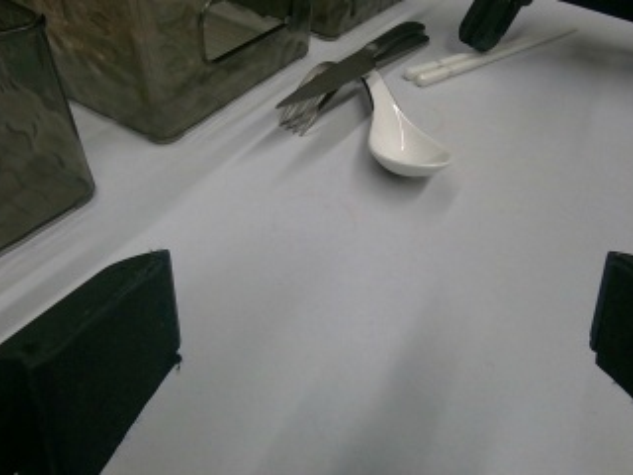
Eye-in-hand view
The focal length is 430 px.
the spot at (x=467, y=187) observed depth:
236 millimeters
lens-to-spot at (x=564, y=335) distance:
176 millimeters
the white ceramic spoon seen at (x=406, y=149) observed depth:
248 millimeters
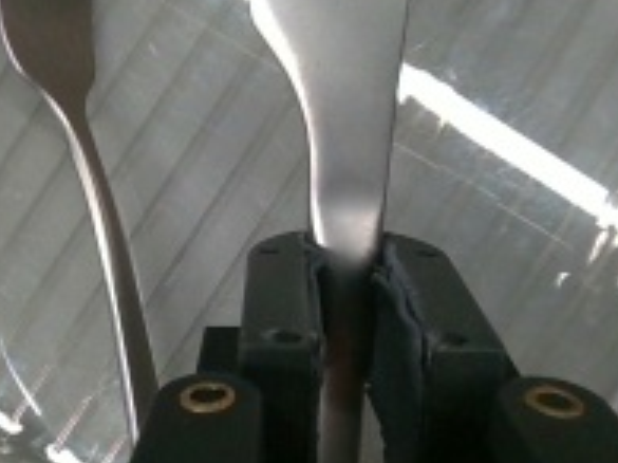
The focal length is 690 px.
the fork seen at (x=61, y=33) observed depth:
138 millimeters
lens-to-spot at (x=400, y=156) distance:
140 millimeters
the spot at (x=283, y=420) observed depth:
73 millimeters
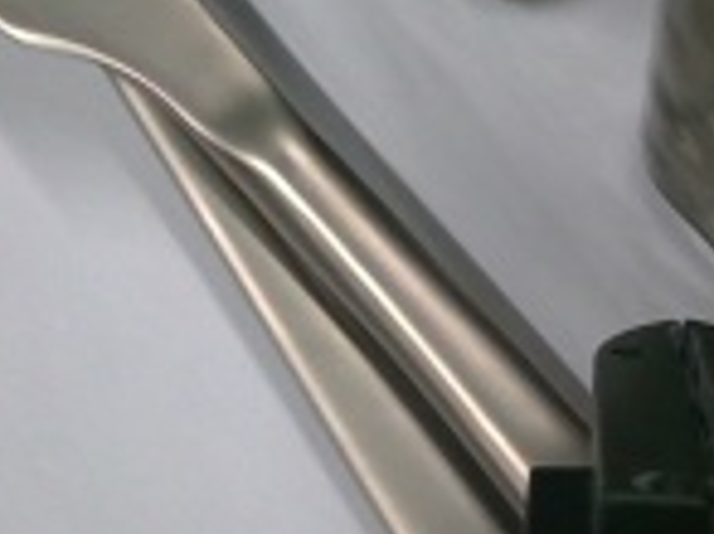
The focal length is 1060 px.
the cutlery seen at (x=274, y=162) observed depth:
142 millimeters
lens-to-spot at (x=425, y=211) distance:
139 millimeters
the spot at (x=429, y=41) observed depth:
149 millimeters
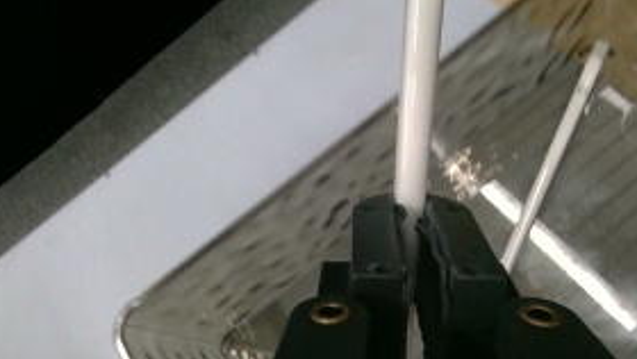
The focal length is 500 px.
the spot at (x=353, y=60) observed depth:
301 millimeters
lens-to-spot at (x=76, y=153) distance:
1230 millimeters
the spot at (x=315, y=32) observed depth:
318 millimeters
